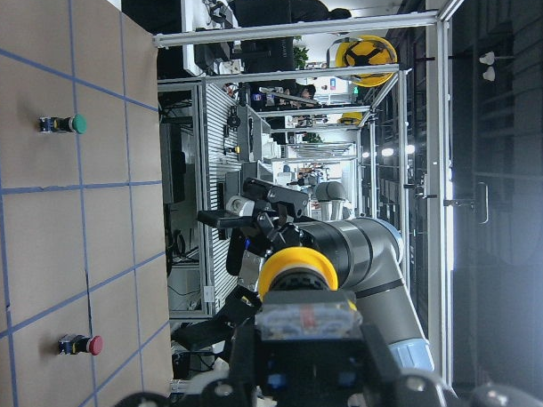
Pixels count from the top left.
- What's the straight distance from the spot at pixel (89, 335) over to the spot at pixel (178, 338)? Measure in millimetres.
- 628 mm
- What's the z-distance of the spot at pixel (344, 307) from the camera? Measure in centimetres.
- 14.6 cm
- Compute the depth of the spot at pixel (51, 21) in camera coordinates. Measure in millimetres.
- 831 mm
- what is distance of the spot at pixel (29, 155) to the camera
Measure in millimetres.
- 768 mm
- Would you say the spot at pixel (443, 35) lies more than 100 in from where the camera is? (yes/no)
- no
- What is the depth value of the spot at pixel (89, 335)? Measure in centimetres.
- 92.2 cm
